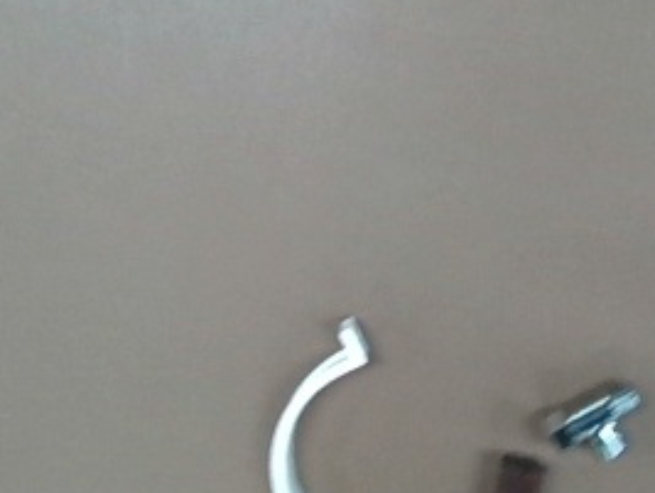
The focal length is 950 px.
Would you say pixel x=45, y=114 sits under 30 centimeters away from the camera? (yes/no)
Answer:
no
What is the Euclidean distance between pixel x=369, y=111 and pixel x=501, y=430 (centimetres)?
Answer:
22.4 centimeters
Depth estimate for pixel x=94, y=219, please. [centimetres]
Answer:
64.0 centimeters
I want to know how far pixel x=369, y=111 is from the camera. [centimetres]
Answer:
60.1 centimeters
